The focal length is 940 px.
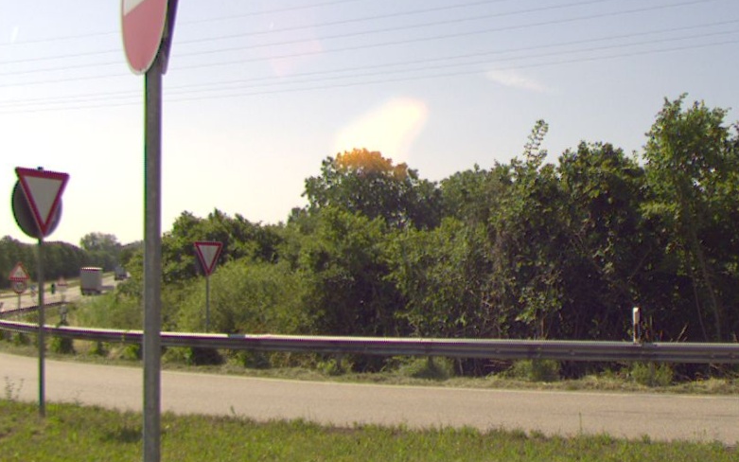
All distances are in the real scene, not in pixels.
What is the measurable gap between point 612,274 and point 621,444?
1423 cm

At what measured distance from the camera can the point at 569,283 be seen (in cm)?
2464

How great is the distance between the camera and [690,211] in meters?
21.2

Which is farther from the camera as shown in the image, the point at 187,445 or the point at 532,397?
the point at 532,397

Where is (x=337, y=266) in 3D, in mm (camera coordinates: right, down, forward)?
(-923, 1048, 28297)

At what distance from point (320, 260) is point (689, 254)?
37.2 feet

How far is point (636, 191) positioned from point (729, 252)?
339cm

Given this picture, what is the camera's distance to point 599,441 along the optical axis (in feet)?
28.5

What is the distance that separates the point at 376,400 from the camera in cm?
1359

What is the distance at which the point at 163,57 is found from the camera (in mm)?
4432

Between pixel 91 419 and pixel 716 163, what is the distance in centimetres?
1480

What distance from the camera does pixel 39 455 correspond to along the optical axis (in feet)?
26.8

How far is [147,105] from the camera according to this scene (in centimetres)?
434

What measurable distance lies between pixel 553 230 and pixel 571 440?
53.4 feet

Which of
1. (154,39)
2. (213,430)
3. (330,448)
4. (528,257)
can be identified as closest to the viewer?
(154,39)

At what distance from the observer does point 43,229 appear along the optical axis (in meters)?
11.0

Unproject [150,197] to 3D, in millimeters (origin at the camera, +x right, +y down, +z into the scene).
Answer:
(-971, -138, 4325)

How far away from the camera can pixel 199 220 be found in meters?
57.6

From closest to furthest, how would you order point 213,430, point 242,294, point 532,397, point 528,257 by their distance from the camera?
point 213,430
point 532,397
point 528,257
point 242,294

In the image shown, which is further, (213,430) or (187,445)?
(213,430)

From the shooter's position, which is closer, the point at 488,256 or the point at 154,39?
the point at 154,39

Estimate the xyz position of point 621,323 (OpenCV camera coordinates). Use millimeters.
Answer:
(6620, 2318, 24159)

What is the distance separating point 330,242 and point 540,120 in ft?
31.3
